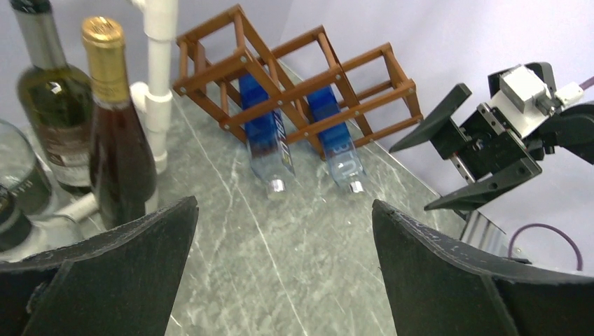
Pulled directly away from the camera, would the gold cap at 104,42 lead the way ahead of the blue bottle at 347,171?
no
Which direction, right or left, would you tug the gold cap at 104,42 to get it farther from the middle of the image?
left
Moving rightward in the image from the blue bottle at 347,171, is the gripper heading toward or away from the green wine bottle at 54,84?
away from
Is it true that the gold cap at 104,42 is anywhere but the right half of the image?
yes
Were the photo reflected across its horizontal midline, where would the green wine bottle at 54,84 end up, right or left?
left
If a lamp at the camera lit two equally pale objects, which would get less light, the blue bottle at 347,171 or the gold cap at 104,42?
the blue bottle
